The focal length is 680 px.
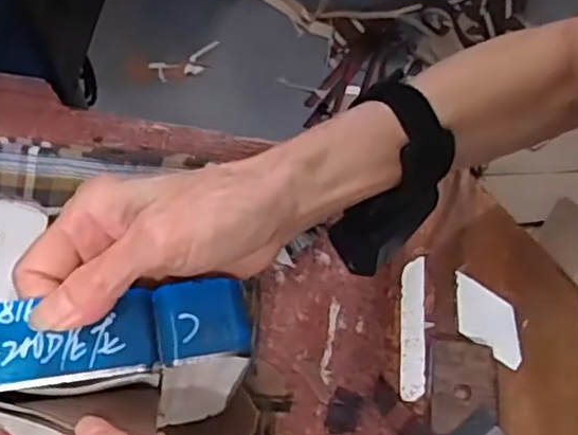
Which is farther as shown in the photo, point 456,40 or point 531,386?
point 456,40

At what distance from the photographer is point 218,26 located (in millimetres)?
1697

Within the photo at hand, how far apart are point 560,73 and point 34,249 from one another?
0.281 m

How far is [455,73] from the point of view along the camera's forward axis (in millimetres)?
361

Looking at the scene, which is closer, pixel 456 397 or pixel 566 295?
pixel 456 397

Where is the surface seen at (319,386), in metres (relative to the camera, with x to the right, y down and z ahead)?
(0.018, 0.100, 0.399)

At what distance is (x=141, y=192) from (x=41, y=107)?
0.820 feet

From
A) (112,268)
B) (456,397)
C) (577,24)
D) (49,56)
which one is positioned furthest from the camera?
(49,56)

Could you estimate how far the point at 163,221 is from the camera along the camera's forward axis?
26.3cm

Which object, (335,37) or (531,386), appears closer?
(531,386)

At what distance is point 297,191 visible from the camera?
30.1 cm

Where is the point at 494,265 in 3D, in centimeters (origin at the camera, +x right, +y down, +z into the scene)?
(14.1, 3.3, 46.5)

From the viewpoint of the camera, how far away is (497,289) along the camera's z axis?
0.456 meters

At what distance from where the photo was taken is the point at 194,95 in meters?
1.684

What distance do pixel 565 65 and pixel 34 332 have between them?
11.64 inches

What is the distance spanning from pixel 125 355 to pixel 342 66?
1495 millimetres

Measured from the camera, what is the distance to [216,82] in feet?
5.539

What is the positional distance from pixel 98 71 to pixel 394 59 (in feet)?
2.386

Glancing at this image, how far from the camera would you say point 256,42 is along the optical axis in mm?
1710

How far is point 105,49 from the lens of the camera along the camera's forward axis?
1.613 metres

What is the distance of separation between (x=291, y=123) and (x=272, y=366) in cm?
134.3

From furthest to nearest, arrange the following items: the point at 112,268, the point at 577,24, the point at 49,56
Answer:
1. the point at 49,56
2. the point at 577,24
3. the point at 112,268

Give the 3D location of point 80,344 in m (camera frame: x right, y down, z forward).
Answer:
(-0.084, 0.051, 0.271)
